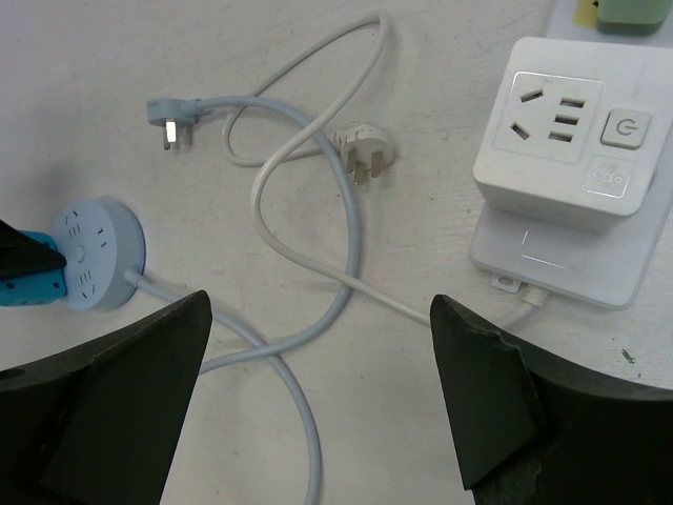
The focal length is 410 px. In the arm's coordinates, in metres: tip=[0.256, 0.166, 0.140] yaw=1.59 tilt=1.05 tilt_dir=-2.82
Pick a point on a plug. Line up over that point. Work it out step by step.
Plug: at (365, 147)
Going straight down, the gripper lands at: (417, 300)
Gap right in the picture ≈ -0.024 m
Gap up in the picture ≈ 0.094 m
Picture right, in the arm's axes = (cos(yaw), sin(yaw)) = (cos(1.59), sin(1.59)) = (-0.019, 1.000)
Picture up, in the arm's axes = (-sin(yaw), cos(yaw)) = (-1.000, -0.019)
Move = gap right × picture right + gap up × picture up = -0.024 × (-0.019, 1.000) + 0.094 × (-1.000, -0.019) = (-0.094, -0.026) m
New position = tip + move = (0.256, 0.166) + (-0.094, -0.026) = (0.162, 0.140) m
Distance to move = √((-0.094)² + (-0.026)²) = 0.098 m
Lined up already (within 0.02 m)? 0.098 ≥ 0.02, so no
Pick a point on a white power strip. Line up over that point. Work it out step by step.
White power strip: at (599, 268)
Going straight down, the gripper lands at: (417, 300)
Gap right in the picture ≈ 0.096 m
Gap up in the picture ≈ 0.016 m
Picture right, in the arm's axes = (cos(yaw), sin(yaw)) = (cos(1.59), sin(1.59)) = (-0.019, 1.000)
Picture up, in the arm's axes = (-sin(yaw), cos(yaw)) = (-1.000, -0.019)
Move = gap right × picture right + gap up × picture up = 0.096 × (-0.019, 1.000) + 0.016 × (-1.000, -0.019) = (-0.018, 0.096) m
New position = tip + move = (0.256, 0.166) + (-0.018, 0.096) = (0.238, 0.262) m
Distance to move = √((-0.018)² + 0.096²) = 0.098 m
Lined up already (within 0.02 m)? 0.098 ≥ 0.02, so no
